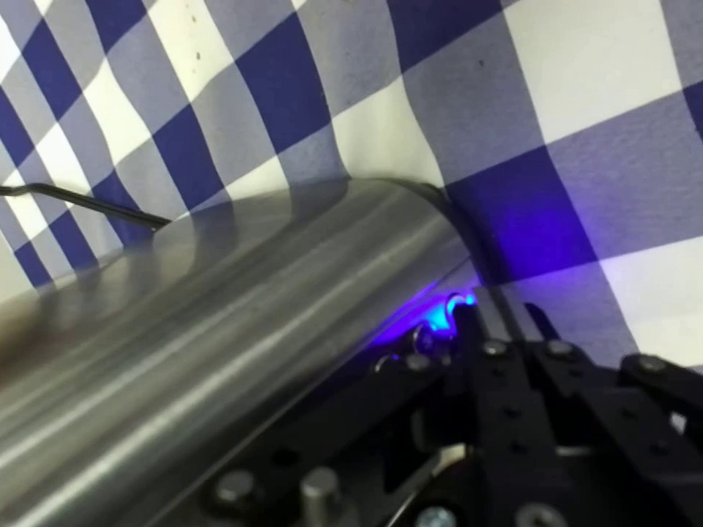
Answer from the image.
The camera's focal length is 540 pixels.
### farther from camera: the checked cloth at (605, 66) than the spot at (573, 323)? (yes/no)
no

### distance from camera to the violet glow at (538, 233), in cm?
19.4 cm

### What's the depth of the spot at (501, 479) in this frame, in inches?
2.9 in

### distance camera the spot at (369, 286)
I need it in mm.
159 mm

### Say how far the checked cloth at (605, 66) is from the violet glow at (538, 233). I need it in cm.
6.1 cm

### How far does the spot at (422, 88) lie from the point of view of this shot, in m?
0.199 m

